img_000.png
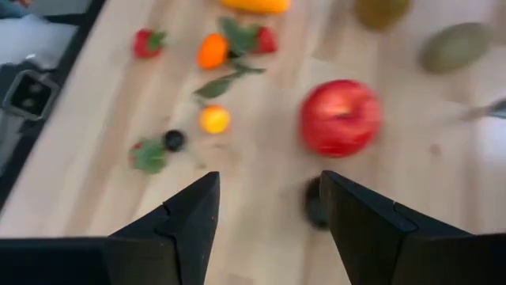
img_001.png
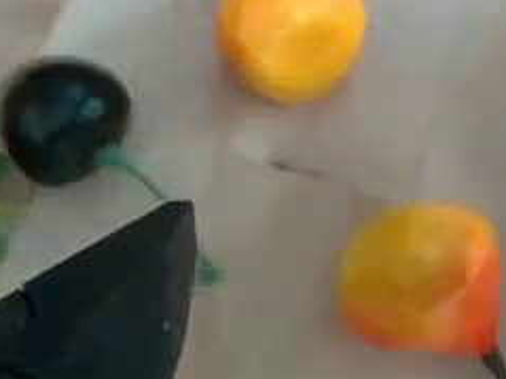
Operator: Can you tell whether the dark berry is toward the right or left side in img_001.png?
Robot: left
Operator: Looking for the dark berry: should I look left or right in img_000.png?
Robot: left
